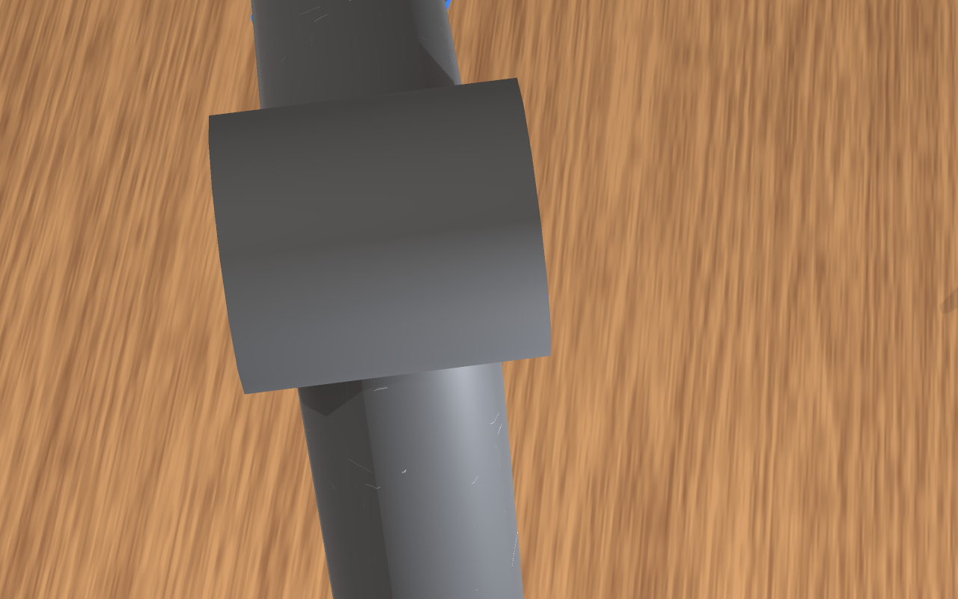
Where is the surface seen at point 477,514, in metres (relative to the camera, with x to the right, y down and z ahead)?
(0.000, 0.084, 1.057)

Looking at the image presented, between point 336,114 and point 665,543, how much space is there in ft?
4.259

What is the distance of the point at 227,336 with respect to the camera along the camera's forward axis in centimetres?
237.3

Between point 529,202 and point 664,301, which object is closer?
point 529,202

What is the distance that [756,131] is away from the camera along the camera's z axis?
8.144ft

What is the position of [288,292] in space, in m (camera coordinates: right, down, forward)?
(-0.067, -0.002, 0.944)

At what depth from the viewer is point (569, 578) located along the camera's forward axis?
7.238 feet

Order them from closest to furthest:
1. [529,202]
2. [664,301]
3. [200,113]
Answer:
[529,202] < [664,301] < [200,113]

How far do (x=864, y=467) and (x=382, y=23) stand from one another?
1.292 metres

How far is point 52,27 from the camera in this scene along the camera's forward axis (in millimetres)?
2609

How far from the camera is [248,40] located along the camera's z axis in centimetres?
258.4

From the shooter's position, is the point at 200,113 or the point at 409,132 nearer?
the point at 409,132

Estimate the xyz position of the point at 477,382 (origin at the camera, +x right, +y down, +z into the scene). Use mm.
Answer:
(0, 31, 1014)

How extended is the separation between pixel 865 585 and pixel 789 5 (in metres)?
0.643

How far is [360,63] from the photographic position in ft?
3.331

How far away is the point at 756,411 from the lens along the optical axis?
2.295 meters

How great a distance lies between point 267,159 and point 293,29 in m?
0.116

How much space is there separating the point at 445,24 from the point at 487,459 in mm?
179

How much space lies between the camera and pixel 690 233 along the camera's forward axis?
2.415 m

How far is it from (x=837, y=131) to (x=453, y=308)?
1.570 metres

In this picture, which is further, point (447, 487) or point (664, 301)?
point (664, 301)

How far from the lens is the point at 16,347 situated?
237.8cm

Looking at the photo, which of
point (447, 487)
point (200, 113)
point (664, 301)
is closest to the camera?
point (447, 487)
